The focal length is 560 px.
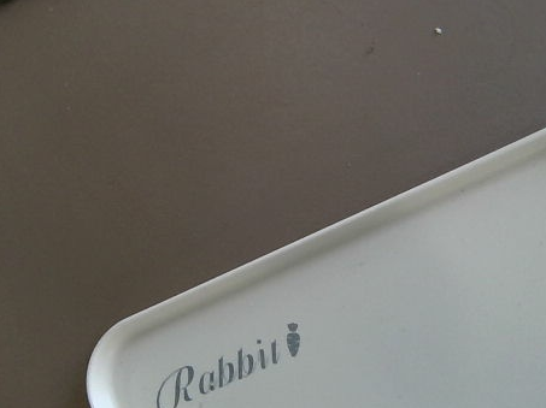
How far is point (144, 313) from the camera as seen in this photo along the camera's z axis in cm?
29.6

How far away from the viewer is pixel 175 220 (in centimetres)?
31.6

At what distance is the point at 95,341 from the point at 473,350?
202 mm

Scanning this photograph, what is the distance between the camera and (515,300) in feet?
0.92

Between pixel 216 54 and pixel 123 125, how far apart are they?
0.07m

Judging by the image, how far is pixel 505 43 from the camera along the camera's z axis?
30.9cm

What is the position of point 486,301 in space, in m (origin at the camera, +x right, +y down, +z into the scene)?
(0.107, 0.049, 0.283)

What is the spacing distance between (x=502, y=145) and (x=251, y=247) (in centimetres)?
14.3

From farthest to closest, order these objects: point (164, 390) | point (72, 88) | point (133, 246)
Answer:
point (72, 88) > point (133, 246) > point (164, 390)

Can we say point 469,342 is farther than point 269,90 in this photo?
No

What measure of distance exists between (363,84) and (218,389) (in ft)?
0.60

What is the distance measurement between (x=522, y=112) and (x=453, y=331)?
0.12 m

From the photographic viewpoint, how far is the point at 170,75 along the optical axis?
0.33m

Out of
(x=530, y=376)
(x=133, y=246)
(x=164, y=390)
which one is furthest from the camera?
(x=133, y=246)

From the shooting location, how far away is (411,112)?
309 millimetres

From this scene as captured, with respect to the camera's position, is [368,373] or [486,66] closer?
[368,373]

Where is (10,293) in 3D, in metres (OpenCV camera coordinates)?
(-0.155, 0.053, 0.321)

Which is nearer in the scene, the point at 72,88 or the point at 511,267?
the point at 511,267

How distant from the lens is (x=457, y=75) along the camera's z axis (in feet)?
1.01

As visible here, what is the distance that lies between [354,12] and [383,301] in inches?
6.45

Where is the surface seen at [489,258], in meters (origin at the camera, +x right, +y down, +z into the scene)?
(0.110, 0.028, 0.287)

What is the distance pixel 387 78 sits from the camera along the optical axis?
1.032 ft

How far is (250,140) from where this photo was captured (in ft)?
1.05
